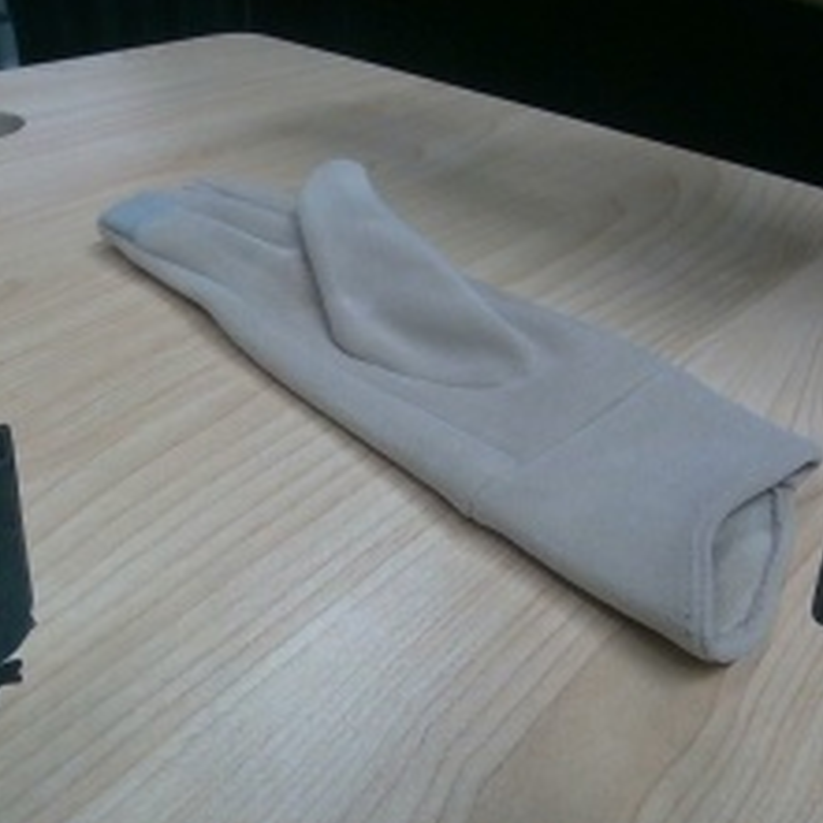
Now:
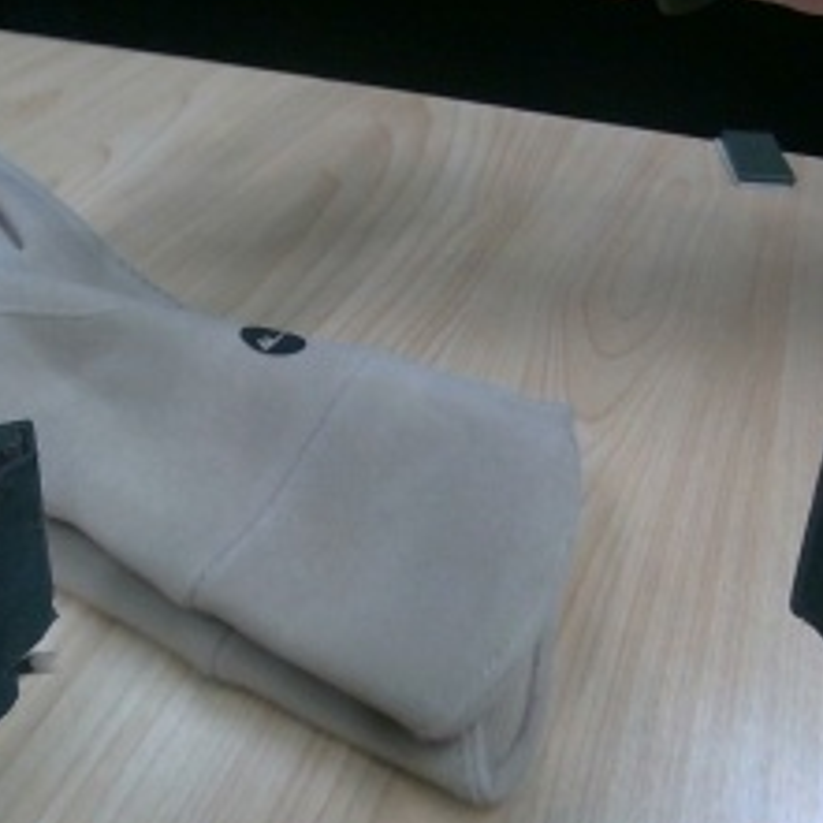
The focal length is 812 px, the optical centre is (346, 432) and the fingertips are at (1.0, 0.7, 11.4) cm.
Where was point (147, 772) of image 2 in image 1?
[403, 570]
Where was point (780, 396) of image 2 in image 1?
out of view
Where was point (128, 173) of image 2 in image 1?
[437, 169]
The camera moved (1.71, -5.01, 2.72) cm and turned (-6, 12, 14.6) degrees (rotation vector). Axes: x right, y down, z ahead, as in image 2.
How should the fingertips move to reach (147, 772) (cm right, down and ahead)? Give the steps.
Match in image 1: (403, 570)
Lens distortion: small
Without the rotation = (403, 570) rotated by (6, -12, -14.6) degrees = (256, 488)
Shift in y = 488 - 772 = -284 px
Pixels from centre = 488 - 432 = 56 px
Depth = (focal length * move down - pixels from centre * move ahead) / shift = (812 * (-5.01) - 56 * 2.72) / (-284) = (-4068.12 - 152.32) / (-284) = -4220.44 / (-284) = 14.9 cm
Right of the camera = (x - centre x) * depth / focal length = (147 - 346) * 14.9 / 812 = -3.7 cm
Down from the camera = (y - centre y) * depth / focal length = (772 - 432) * 14.9 / 812 = 6.2 cm
Offset = (right, down, depth) - fingertips = (-3.7, 6.2, 14.9) - (1.0, 0.7, 11.4) = (-4.7, 5.5, 3.5) cm
Is that point where the fingertips would close? no
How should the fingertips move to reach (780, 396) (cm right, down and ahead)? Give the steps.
Match in image 1: out of view, so can't triangulate
Depth: about 22.0 cm
Right of the camera = (x - centre x) * depth / focal length = (780 - 346) * 22.0 / 812 = 11.8 cm
Down from the camera = (y - centre y) * depth / focal length = (396 - 432) * 22.0 / 812 = -1.0 cm
Offset = (right, down, depth) - fingertips = (11.8, -1.0, 22.0) - (1.0, 0.7, 11.4) = (10.8, -1.7, 10.6) cm
Is that point where the fingertips would close? no
